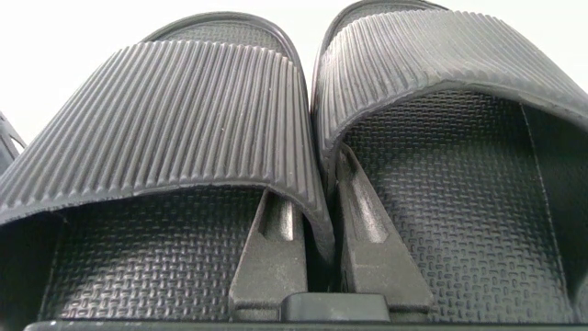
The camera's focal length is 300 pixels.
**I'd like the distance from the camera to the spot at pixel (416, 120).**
5.1 inches

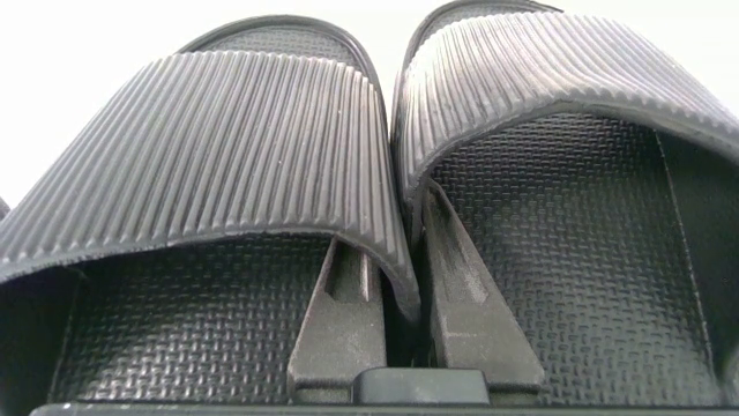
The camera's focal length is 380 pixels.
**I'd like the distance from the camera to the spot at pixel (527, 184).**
4.9 inches

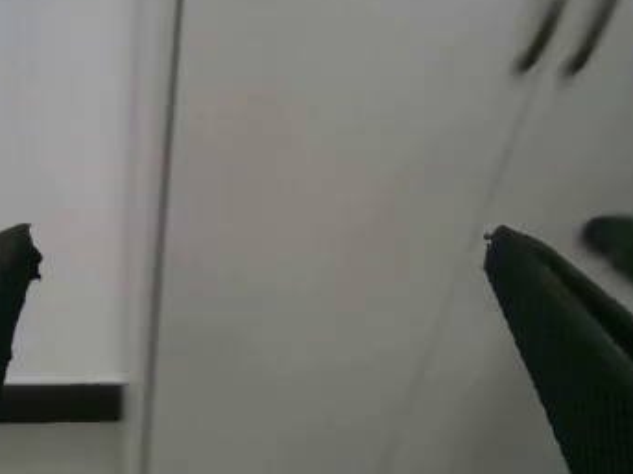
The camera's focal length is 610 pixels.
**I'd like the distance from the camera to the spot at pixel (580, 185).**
17.4 inches

